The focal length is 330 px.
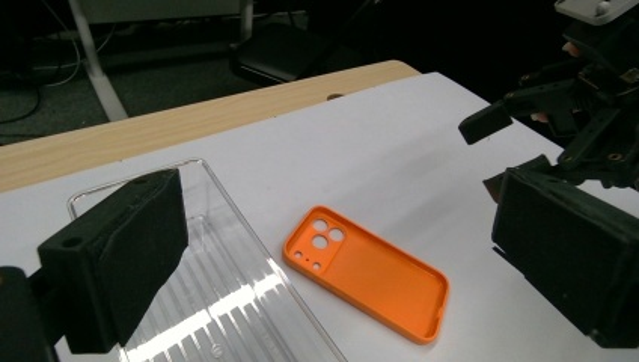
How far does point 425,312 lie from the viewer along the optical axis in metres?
0.294

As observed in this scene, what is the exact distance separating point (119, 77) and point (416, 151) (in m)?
1.565

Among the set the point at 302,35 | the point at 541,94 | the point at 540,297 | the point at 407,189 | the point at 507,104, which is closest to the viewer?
the point at 541,94

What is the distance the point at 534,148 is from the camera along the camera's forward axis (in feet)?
1.740

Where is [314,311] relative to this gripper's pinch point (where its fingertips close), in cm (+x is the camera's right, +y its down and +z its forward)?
(-1.4, 10.8, 16.5)

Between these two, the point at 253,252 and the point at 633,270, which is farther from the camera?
the point at 253,252

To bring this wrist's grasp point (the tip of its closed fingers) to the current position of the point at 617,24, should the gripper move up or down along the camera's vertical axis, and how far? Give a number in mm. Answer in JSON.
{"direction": "up", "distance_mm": 96}

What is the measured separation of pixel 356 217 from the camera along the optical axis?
0.359 m

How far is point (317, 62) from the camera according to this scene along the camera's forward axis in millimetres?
882

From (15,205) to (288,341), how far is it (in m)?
0.273

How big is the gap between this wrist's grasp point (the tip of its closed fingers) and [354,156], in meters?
0.323

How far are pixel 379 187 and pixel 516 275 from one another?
173 millimetres

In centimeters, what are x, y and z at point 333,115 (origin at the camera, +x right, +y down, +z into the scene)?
(2.2, -9.8, 48.7)

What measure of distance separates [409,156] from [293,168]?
0.553 ft

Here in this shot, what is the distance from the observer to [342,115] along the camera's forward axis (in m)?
0.492

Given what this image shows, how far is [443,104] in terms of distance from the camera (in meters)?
0.574

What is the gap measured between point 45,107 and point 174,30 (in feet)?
2.988

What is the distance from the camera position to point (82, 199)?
9.03 inches

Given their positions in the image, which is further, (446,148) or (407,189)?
(446,148)

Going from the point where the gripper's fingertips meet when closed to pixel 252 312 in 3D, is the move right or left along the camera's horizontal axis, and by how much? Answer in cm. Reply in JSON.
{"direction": "left", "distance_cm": 6.4}

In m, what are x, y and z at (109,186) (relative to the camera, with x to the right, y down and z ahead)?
(-0.156, 0.004, 0.242)

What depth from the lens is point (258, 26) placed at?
7.080ft

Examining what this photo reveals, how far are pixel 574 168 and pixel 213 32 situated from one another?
218.7 cm

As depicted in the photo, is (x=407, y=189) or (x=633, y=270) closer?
(x=633, y=270)

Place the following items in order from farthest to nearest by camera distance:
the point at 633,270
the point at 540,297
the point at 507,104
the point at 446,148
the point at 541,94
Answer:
the point at 446,148 > the point at 540,297 > the point at 507,104 > the point at 541,94 > the point at 633,270

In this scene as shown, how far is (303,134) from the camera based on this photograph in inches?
17.41

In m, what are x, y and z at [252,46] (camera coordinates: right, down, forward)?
(-0.218, -0.440, 1.061)
